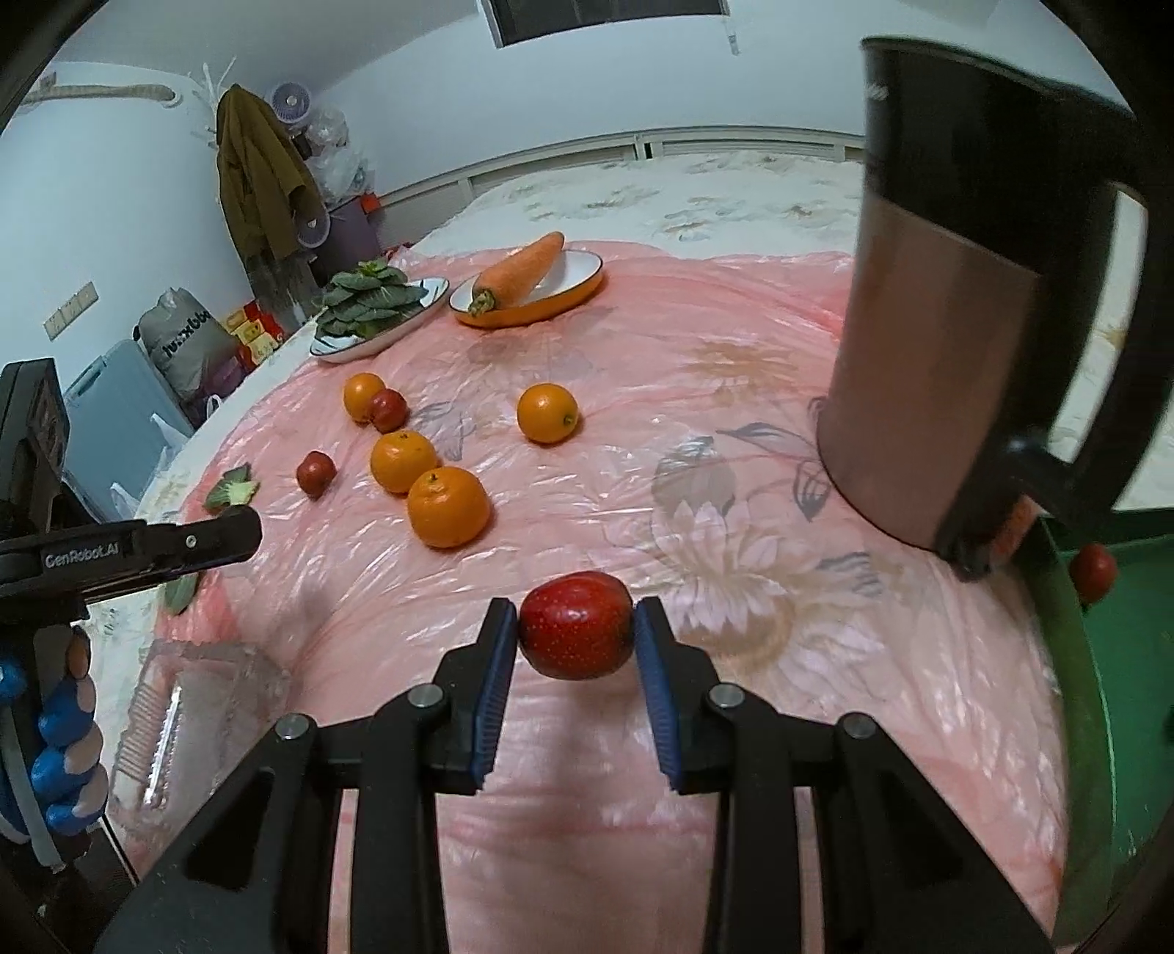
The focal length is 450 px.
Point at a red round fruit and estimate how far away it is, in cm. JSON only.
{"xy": [577, 621], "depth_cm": 11.3}
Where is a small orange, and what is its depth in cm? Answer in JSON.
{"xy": [450, 508], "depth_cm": 22.1}
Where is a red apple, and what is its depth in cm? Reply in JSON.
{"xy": [389, 409], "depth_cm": 31.9}
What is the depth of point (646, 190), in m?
0.76
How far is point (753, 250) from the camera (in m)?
0.43
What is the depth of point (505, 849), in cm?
11.9
